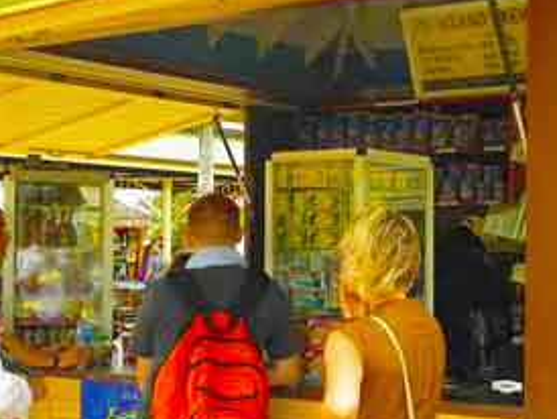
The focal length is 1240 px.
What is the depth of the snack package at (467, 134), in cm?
718.4
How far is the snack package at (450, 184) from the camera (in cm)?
718.8
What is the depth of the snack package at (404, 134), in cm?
734.8
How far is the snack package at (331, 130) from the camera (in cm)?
757.4
